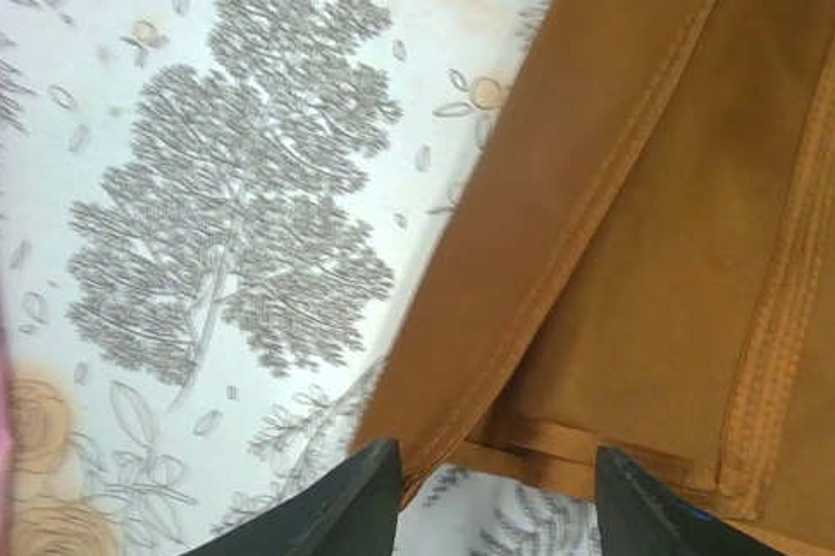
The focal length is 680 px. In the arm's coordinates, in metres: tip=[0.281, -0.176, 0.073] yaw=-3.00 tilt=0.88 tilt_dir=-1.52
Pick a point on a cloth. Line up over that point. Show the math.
Cloth: at (236, 143)
Spot straight below the gripper: (480, 440)
Gap right in the picture ≈ -0.071 m
Gap up in the picture ≈ 0.086 m
Picture right, in the arm's axes = (cos(yaw), sin(yaw)) = (cos(-3.00), sin(-3.00)) = (-0.990, -0.141)
Picture up, in the arm's axes = (-sin(yaw), cos(yaw)) = (0.141, -0.990)
Move = gap right · picture right + gap up · picture up = -0.071 · (-0.990, -0.141) + 0.086 · (0.141, -0.990) = (0.082, -0.075) m
Goal = tip + move = (0.281, -0.176) + (0.082, -0.075) = (0.363, -0.251) m
Distance to move = √(0.082² + (-0.075)²) = 0.111 m
Already lined up (within 0.02 m)? 0.111 ≥ 0.02, so no
